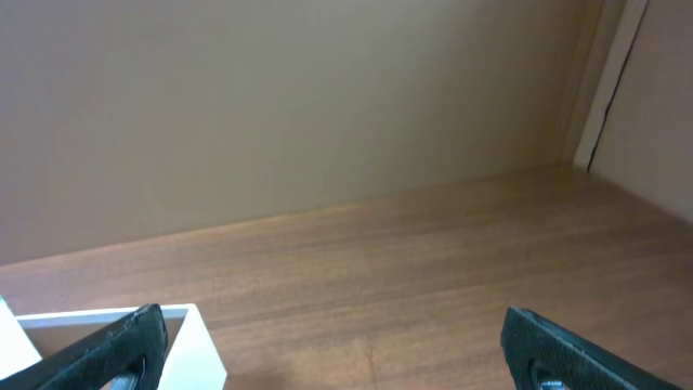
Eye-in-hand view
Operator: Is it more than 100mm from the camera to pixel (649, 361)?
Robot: yes
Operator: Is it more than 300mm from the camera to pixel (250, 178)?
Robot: yes
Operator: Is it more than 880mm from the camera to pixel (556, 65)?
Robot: no
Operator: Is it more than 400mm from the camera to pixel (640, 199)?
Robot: yes
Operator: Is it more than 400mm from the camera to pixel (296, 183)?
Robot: yes
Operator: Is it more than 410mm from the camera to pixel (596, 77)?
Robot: yes
